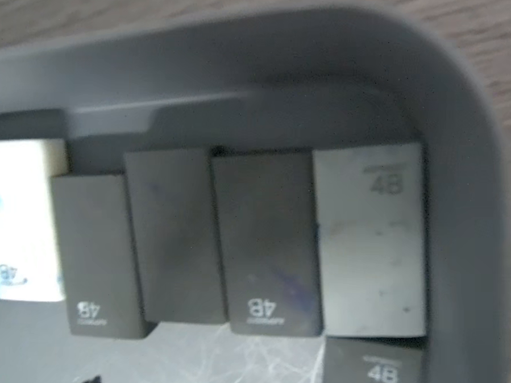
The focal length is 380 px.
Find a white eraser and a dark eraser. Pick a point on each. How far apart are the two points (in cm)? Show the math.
White eraser: at (13, 165), depth ~ 11.1 cm
Dark eraser: at (263, 184), depth ~ 9.7 cm
Difference across the image ~ 7.4 cm
Depth difference = 11.1 - 9.7 = 1.4 cm
Straight-line distance = sqrt(difference across the image**2 + depth difference**2) = sqrt(7.4**2 + 1.4**2) = 7.5 cm
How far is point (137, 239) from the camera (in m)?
0.107
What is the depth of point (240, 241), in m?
0.101
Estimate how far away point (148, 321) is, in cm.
11.3
